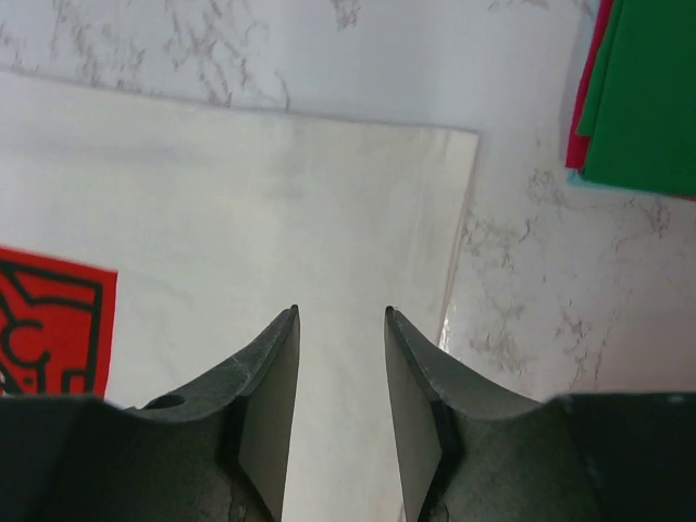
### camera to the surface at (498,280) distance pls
10 inches

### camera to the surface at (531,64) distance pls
10 inches

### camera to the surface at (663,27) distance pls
8 inches

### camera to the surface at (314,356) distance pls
11 inches

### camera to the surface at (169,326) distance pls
11 inches

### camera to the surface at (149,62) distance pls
11 inches

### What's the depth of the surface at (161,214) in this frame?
11 inches

